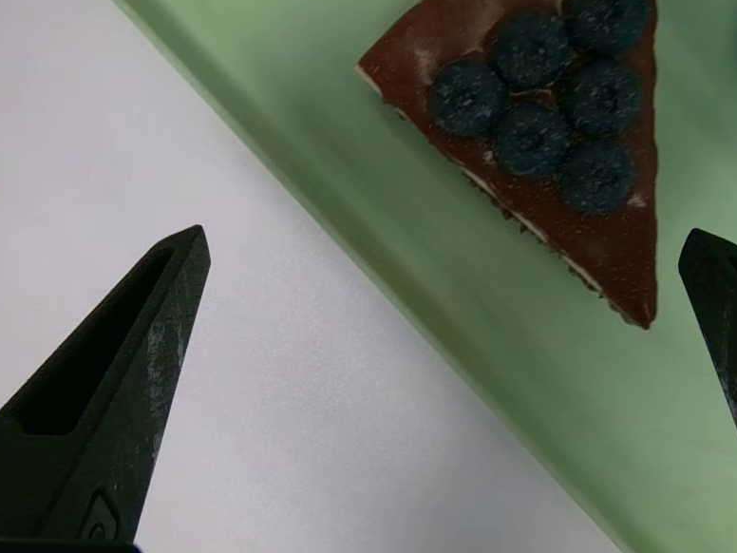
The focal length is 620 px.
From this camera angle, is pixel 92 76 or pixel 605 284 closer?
pixel 605 284

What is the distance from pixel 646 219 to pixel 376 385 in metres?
0.100

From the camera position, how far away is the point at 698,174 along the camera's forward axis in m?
0.171

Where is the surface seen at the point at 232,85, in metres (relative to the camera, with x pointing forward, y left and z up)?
(0.189, 0.041, 0.058)

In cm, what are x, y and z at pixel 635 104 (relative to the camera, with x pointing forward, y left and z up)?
(12.6, -5.5, 3.6)

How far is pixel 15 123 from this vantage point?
20.4 cm

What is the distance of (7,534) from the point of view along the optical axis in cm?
6.1

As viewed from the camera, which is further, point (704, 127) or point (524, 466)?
point (524, 466)

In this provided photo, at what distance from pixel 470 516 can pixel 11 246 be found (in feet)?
0.589

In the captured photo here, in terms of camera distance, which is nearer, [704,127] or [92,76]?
[704,127]

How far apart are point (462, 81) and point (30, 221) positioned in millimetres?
158

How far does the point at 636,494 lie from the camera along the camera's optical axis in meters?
0.191

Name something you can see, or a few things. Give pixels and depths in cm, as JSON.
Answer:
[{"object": "chocolate cake slice", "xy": [535, 122], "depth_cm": 12.8}]

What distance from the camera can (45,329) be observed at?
216 millimetres

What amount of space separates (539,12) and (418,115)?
33 mm

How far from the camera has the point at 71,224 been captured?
207mm

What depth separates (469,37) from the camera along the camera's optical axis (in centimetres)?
13.3

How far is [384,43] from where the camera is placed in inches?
5.38
